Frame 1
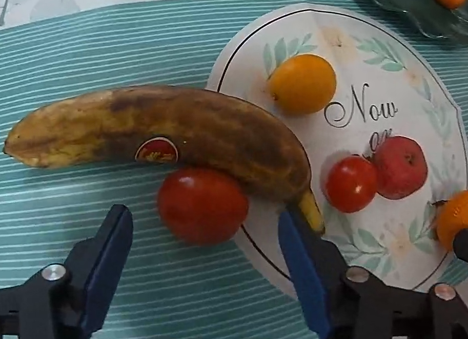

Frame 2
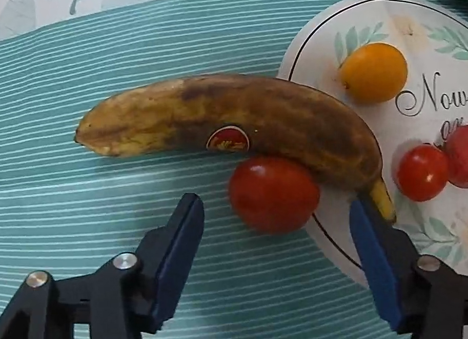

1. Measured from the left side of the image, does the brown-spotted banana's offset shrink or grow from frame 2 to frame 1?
shrink
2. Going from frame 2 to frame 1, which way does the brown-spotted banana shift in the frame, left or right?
left
